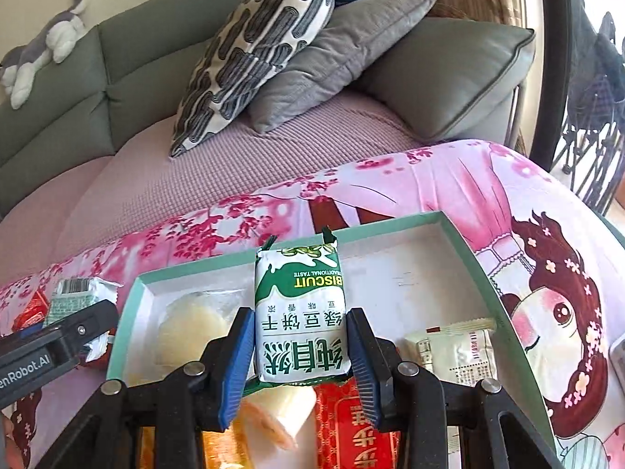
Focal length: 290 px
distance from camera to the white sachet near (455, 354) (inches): 5.8
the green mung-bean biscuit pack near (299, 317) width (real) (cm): 3.9
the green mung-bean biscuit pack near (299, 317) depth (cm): 11.6
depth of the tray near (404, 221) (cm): 22.9
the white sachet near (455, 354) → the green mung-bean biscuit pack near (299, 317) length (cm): 10.8
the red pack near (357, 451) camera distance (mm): 128
